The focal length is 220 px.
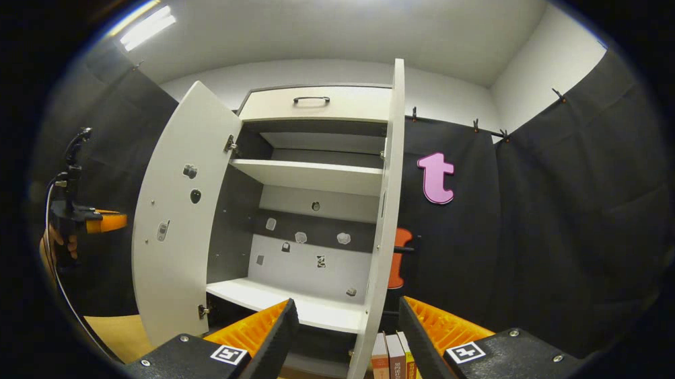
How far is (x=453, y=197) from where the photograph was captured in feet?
3.203

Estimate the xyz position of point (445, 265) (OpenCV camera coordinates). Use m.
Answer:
(0.496, 0.395, 0.847)

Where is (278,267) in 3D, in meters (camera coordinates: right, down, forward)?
(-0.232, 0.340, 0.768)

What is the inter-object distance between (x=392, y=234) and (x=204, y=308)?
0.608 m

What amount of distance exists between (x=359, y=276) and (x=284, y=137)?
0.661m

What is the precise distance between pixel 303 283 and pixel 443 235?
26.48 inches

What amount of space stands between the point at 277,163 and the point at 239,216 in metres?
0.288

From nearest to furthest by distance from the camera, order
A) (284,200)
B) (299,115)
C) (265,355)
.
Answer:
(265,355) < (299,115) < (284,200)

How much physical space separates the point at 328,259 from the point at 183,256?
1.673ft

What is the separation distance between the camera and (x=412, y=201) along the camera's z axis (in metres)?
0.994

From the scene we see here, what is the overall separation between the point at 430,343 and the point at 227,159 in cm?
68.4

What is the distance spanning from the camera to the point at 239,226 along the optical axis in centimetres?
71.7

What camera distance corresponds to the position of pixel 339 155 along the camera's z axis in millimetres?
882

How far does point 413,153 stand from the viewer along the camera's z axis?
109.5 cm

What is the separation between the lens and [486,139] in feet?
3.630

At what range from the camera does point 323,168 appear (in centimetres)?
58.3

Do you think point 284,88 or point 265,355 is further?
point 284,88

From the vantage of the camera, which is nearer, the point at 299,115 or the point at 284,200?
the point at 299,115

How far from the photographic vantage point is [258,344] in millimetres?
80

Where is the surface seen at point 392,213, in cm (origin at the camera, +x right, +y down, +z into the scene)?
(6.0, 3.0, 23.0)

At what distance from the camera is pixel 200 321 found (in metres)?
0.411

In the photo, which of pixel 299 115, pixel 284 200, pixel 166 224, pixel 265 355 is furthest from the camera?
pixel 284 200

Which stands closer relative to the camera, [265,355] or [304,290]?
[265,355]
